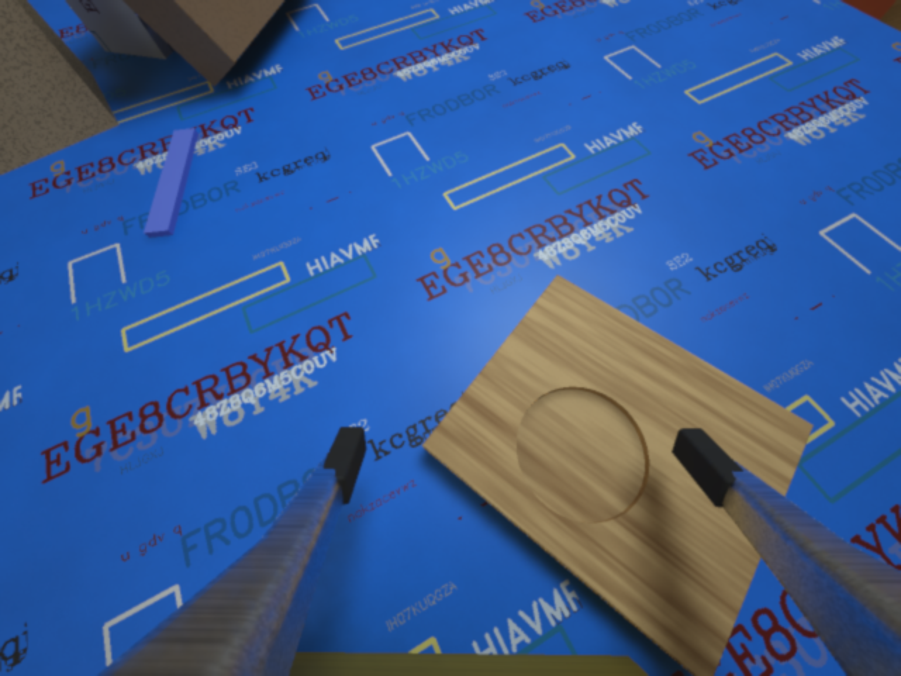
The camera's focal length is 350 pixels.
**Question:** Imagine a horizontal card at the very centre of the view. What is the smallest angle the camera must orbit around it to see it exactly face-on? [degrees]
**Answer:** 24°

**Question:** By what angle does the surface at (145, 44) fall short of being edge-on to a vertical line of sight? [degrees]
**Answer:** 0°

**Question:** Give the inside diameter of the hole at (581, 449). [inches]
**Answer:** 2 in

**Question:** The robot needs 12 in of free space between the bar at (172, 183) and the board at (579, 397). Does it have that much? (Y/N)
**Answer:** N

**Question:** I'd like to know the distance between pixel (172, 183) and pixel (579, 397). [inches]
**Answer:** 9 in

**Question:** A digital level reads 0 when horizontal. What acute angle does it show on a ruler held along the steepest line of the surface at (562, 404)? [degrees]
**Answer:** 0°

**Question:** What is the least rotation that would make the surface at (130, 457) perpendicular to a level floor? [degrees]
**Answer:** 90°

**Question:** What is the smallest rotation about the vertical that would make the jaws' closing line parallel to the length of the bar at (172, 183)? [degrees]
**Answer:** 83°

